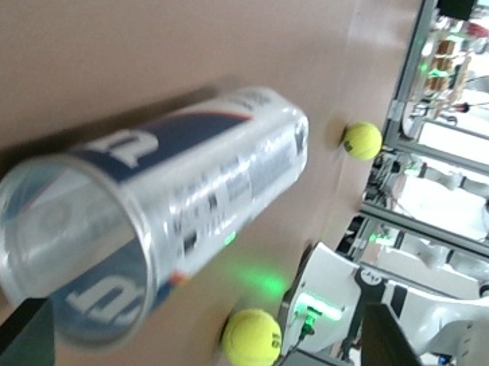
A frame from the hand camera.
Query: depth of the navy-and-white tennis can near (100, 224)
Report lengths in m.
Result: 0.199 m
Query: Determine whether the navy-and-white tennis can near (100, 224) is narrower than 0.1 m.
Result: Yes
